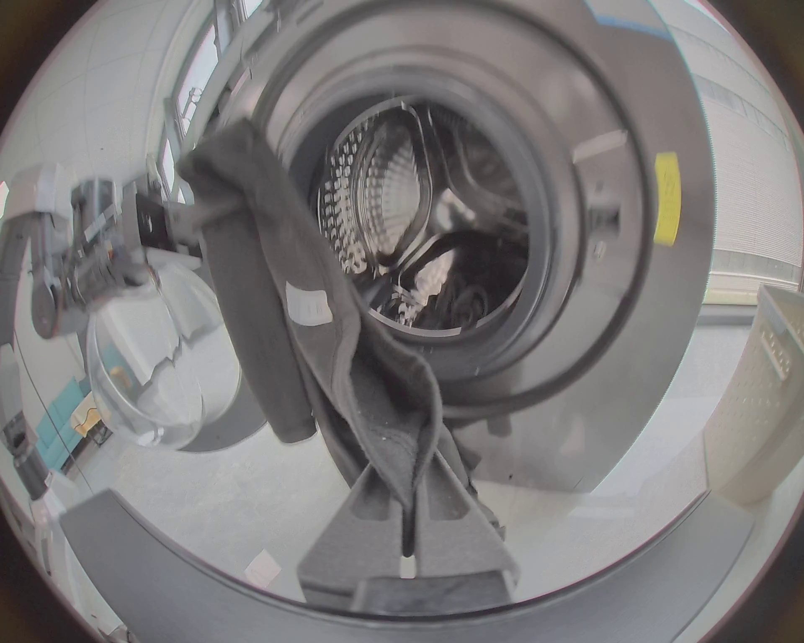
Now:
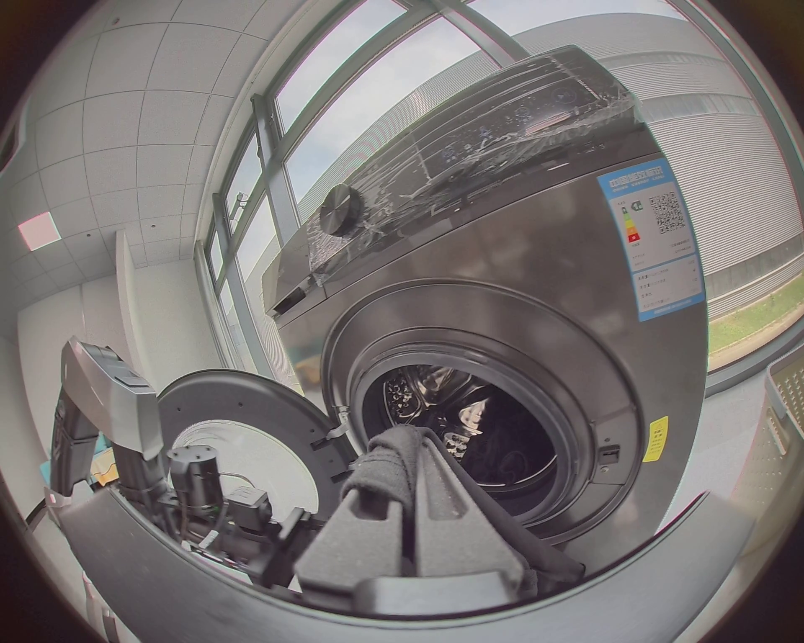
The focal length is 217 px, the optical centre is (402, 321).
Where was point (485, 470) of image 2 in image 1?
[437, 321]
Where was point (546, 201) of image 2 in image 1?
out of view
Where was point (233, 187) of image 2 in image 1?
[186, 85]
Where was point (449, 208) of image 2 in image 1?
out of view
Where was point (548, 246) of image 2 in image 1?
out of view
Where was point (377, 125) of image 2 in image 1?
out of view
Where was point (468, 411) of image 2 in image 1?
[425, 273]
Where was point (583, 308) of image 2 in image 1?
[532, 10]
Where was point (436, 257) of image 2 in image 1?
out of view
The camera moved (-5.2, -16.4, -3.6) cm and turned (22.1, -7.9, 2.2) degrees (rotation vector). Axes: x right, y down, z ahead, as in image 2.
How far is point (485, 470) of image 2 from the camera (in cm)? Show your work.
Same point in image 1: (437, 321)
Lens distortion: too large to triangulate
Depth: about 35.7 cm
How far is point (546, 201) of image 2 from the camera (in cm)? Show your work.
Same point in image 1: out of view, so can't triangulate
Depth: about 12.7 cm
